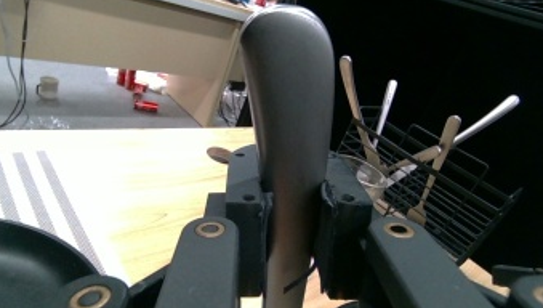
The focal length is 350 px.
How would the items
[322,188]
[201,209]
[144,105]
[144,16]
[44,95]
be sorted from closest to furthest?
[322,188] → [201,209] → [144,16] → [44,95] → [144,105]

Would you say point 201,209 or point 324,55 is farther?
point 201,209

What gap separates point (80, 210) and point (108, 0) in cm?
136.7

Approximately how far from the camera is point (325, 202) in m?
0.084

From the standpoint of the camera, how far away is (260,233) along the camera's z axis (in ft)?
0.265

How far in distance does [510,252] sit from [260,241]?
4.226 feet

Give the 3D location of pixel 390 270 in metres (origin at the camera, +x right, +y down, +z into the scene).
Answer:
(0.021, 0.021, 0.064)

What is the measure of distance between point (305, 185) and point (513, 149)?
1212mm

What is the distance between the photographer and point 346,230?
0.080 metres

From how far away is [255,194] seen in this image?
83 millimetres

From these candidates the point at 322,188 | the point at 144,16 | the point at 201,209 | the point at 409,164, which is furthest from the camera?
the point at 144,16

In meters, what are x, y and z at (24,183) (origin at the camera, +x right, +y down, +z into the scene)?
(-0.248, 0.030, 0.334)

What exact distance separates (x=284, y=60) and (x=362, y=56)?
4.585 feet

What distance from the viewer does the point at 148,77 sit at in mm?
2404

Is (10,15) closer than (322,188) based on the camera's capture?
No

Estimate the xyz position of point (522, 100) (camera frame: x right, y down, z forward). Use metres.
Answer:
(0.730, -0.156, 1.045)

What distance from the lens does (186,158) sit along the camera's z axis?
0.492m

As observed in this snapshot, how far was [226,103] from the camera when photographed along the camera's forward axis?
2.393 m

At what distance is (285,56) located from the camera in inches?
2.95

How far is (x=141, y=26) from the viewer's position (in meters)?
1.557

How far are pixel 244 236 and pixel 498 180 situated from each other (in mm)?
1243

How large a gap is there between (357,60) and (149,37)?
0.958 meters

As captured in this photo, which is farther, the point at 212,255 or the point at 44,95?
the point at 44,95
